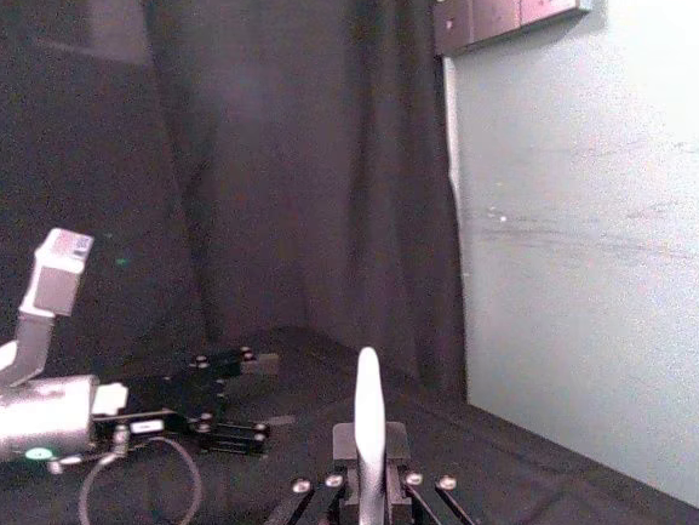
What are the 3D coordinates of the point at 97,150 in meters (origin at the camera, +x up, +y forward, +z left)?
(0.160, 0.669, 0.361)

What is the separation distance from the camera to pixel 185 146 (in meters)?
0.723

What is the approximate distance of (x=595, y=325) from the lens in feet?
2.444

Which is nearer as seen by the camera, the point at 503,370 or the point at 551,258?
the point at 551,258

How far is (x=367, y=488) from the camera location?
5.48 inches

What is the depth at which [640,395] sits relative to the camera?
2.336 feet

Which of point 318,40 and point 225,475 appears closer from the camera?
point 225,475

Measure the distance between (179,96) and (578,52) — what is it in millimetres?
582

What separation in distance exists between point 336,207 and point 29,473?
1.820ft

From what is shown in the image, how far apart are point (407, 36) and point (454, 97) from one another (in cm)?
13.4

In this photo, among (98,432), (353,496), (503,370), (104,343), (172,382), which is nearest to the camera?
(353,496)

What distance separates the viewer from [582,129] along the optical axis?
69.4cm

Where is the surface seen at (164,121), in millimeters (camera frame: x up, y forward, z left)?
(211, 704, 278)

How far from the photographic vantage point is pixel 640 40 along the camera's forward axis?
0.611 m

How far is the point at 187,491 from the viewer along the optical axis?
0.433m

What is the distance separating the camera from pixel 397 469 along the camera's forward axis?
137 millimetres

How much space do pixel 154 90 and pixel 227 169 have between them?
0.154 meters

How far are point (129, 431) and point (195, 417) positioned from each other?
1.95 inches

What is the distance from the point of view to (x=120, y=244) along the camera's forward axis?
0.700m

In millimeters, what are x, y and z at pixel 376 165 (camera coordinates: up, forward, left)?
(168, 829, -46)

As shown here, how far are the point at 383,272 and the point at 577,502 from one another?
52.2 centimetres

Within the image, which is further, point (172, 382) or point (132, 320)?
point (132, 320)

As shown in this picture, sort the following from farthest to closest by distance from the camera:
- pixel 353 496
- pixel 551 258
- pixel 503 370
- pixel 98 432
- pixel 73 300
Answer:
pixel 503 370 > pixel 551 258 > pixel 98 432 > pixel 73 300 > pixel 353 496
